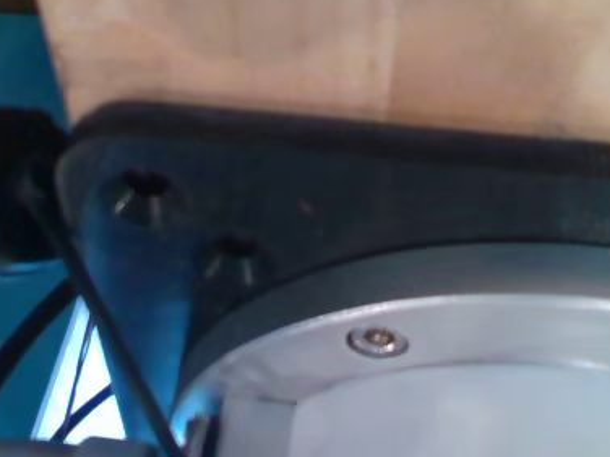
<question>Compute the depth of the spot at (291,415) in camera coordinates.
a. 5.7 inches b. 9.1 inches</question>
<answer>a. 5.7 inches</answer>
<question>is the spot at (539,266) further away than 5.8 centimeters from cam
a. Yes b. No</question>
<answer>a. Yes</answer>
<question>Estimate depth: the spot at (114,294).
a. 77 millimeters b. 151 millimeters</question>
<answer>b. 151 millimeters</answer>
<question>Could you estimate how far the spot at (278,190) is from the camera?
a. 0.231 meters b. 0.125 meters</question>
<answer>b. 0.125 meters</answer>
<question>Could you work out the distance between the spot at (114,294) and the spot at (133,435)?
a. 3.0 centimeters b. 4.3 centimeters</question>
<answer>b. 4.3 centimeters</answer>
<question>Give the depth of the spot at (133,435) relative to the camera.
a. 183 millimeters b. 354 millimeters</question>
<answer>a. 183 millimeters</answer>
